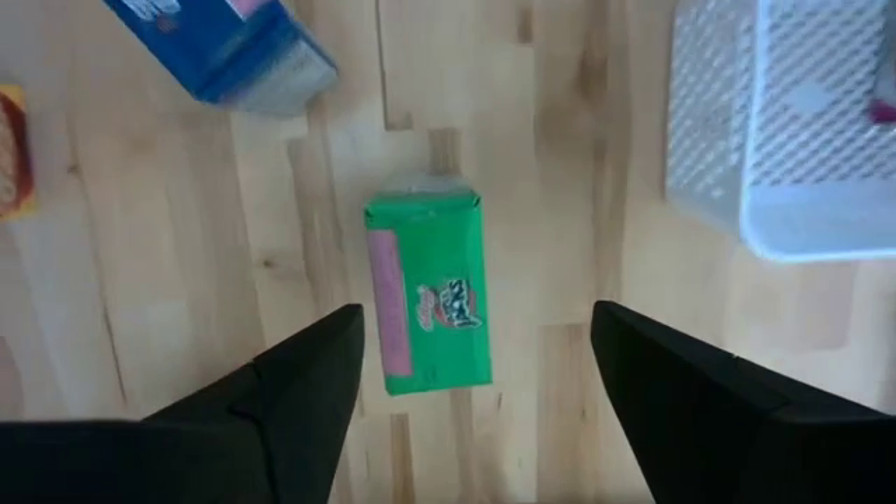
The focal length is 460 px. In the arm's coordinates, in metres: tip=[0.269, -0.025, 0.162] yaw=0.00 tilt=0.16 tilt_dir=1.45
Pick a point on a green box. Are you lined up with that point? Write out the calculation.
Green box: pixel (424, 217)
Going straight down, the gripper lands at: (473, 276)
Offset right in the image ≈ -0.016 m
Offset up in the image ≈ 0.021 m
Image right, in the arm's axes = (cos(yaw), sin(yaw)) = (cos(0.00), sin(0.00)) = (1.000, 0.000)
Image up, in the arm's axes = (-sin(yaw), cos(yaw)) = (0.000, 1.000)
Move = offset right * image right + offset up * image up = -0.016 * (1.000, 0.000) + 0.021 * (0.000, 1.000) = (-0.016, 0.021) m
Goal = tip + move = (0.269, -0.025) + (-0.016, 0.021) = (0.253, -0.004) m
Length of the move = sqrt((-0.016)^2 + 0.021^2) = 0.026 m
Lined up (within 0.02 m)? 0.026 >= 0.02, so no
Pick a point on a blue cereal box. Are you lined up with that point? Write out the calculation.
Blue cereal box: pixel (241, 53)
Going straight down, the gripper lands at: (473, 276)
Offset right in the image ≈ -0.073 m
Offset up in the image ≈ 0.073 m
Image right, in the arm's axes = (cos(yaw), sin(yaw)) = (cos(0.00), sin(0.00)) = (1.000, 0.000)
Image up, in the arm's axes = (-sin(yaw), cos(yaw)) = (0.000, 1.000)
Move = offset right * image right + offset up * image up = -0.073 * (1.000, 0.000) + 0.073 * (0.000, 1.000) = (-0.073, 0.073) m
Goal = tip + move = (0.269, -0.025) + (-0.073, 0.073) = (0.196, 0.048) m
Length of the move = sqrt((-0.073)^2 + 0.073^2) = 0.103 m
Lined up (within 0.02 m)? 0.103 >= 0.02, so no
